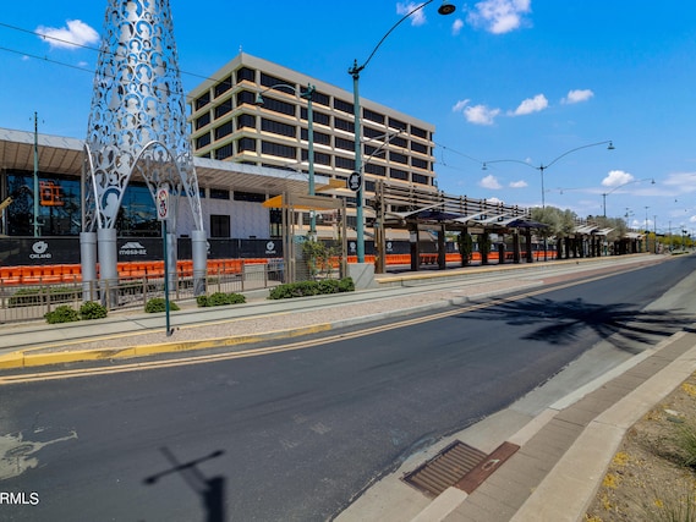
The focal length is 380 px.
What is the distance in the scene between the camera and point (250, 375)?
19.7ft

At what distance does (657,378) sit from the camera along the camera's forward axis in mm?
5099

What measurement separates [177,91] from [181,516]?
15.8 meters

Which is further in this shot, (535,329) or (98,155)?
(98,155)

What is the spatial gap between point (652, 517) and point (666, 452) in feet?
3.76

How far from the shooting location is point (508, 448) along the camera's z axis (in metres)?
3.68

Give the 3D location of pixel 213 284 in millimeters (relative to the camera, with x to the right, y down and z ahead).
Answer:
(-5826, 1006, 16494)

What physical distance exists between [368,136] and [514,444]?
72.6 meters

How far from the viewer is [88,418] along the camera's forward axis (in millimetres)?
4494

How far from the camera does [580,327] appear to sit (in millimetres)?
9428

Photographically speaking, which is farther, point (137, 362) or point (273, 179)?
point (273, 179)

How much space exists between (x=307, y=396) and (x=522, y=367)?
144 inches

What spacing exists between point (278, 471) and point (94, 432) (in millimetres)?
2296

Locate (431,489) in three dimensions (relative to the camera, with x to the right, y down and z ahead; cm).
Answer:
(67, 185, 311)

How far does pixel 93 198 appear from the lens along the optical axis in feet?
44.2

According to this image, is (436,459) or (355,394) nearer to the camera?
(436,459)

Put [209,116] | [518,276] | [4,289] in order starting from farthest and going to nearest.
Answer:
[209,116]
[518,276]
[4,289]

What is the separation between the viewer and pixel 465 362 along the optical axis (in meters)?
6.58

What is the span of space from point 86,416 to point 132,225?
31.2m

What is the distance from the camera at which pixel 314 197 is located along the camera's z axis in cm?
1684

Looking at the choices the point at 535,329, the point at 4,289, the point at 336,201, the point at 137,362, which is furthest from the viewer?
the point at 336,201

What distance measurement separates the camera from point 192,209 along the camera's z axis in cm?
1605

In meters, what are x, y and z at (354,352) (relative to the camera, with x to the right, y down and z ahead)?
(0.11, 1.74, 7.28)
